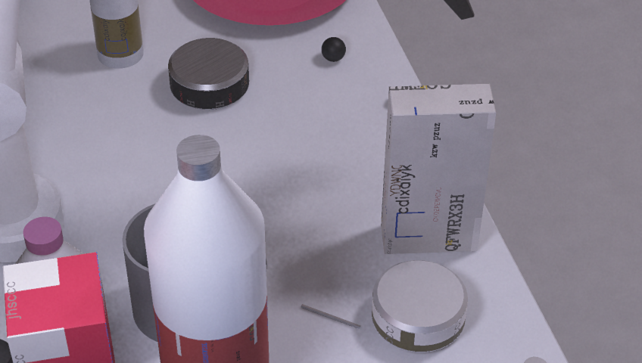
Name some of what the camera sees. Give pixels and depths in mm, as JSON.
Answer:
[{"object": "can", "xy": [419, 305], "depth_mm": 1183}]

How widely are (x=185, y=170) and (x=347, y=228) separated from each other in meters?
0.398

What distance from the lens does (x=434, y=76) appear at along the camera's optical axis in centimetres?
283.7

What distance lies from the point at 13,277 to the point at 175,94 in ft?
1.521

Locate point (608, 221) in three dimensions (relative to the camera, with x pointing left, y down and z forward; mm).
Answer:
(-545, 75, 2544)

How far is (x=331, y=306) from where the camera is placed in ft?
4.025

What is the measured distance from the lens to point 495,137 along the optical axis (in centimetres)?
270.5

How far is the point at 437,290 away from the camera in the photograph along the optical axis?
119.5 centimetres

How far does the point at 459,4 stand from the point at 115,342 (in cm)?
42.6

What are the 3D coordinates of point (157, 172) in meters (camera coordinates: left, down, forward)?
(0.164, -0.010, 1.348)

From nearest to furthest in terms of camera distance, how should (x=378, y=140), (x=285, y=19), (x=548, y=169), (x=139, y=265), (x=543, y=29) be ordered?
(x=139, y=265)
(x=378, y=140)
(x=285, y=19)
(x=548, y=169)
(x=543, y=29)

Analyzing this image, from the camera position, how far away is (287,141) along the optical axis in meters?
1.380

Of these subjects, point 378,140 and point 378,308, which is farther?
point 378,140

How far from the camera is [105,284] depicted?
1.243m

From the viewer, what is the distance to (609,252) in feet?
8.160

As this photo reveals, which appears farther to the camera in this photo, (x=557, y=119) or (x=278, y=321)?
(x=557, y=119)

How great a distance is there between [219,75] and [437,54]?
1538mm

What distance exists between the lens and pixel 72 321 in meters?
0.960
